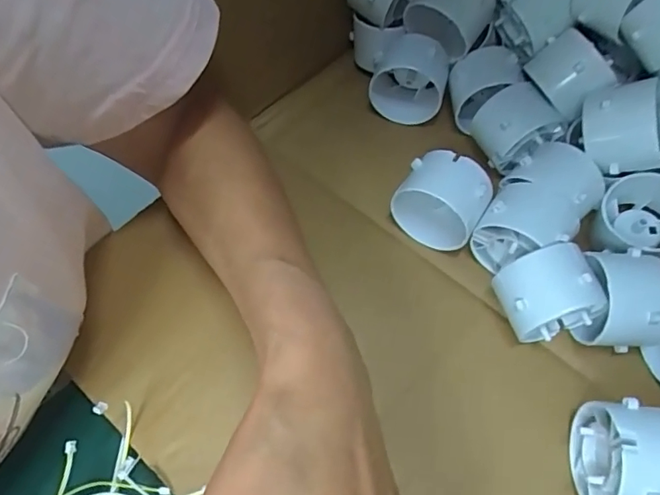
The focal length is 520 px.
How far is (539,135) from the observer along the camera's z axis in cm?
30.8

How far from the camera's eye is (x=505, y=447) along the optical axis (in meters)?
0.258

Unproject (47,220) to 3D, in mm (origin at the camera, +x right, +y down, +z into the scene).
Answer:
(-120, -12, 219)

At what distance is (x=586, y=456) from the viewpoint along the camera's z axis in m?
0.249

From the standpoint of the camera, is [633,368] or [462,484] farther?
[633,368]

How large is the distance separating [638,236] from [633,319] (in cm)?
7.4

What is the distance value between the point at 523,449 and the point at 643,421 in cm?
5.7

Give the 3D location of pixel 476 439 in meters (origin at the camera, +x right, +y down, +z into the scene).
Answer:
(0.074, 0.097, 0.259)

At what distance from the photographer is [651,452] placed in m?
0.218

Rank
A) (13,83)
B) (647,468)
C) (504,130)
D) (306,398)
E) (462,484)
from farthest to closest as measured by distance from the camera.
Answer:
(504,130) → (462,484) → (647,468) → (13,83) → (306,398)

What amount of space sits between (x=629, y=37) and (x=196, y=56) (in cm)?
23.2

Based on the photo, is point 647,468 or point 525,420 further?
point 525,420

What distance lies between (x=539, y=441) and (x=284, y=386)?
15.6 centimetres

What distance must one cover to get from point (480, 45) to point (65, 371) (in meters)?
0.318

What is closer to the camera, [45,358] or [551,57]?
[45,358]

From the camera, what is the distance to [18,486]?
0.256 meters

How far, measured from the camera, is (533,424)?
0.863 ft

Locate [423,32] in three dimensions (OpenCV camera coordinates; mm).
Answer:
(61, -141, 338)

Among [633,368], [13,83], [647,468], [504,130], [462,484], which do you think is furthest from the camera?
[504,130]

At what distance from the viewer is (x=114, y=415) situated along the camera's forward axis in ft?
0.883

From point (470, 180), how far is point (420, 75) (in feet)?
0.312

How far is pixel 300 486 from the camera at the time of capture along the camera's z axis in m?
0.150

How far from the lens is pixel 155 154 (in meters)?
0.301
